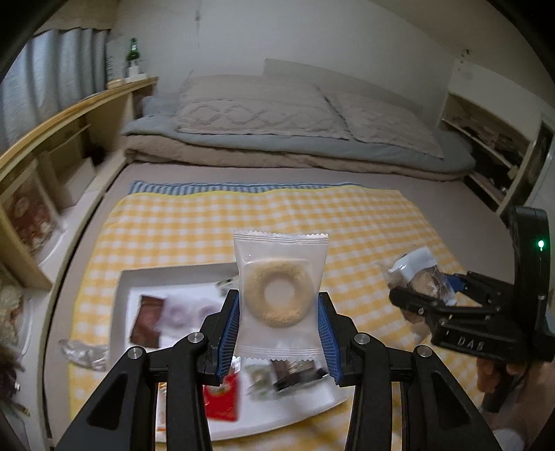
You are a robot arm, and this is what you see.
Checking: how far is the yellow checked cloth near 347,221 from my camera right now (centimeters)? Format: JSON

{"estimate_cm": 57.3}

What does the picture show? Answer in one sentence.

A gripper holds a clear plastic packet with a round, pale item inside above a white tray of assorted items on a bed with a yellow checked cover, while another robot gripper is visible on the right.

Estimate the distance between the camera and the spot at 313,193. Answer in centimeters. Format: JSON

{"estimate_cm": 63.3}

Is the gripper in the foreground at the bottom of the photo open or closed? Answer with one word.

Open

